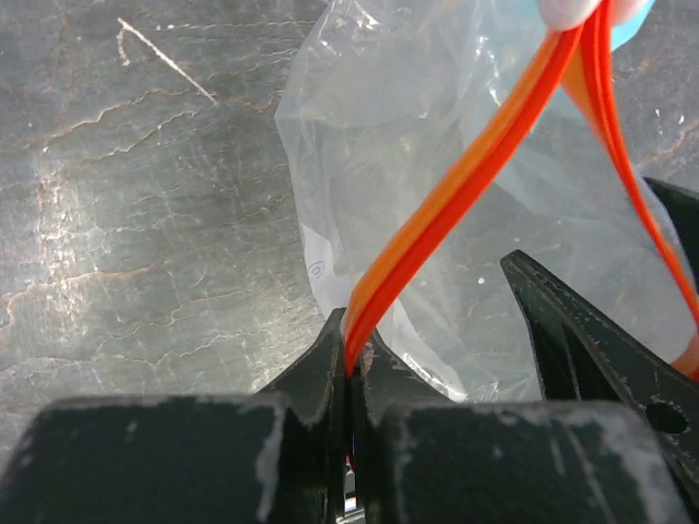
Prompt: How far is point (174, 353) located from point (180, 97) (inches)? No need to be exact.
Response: 7 inches.

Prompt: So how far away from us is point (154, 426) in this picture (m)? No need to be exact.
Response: 0.03 meters.

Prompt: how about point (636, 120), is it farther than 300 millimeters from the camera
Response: Yes.

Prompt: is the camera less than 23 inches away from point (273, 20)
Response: Yes.

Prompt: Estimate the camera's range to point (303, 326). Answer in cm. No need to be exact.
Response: 34 centimeters.

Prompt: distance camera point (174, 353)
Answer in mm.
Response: 298 millimeters.

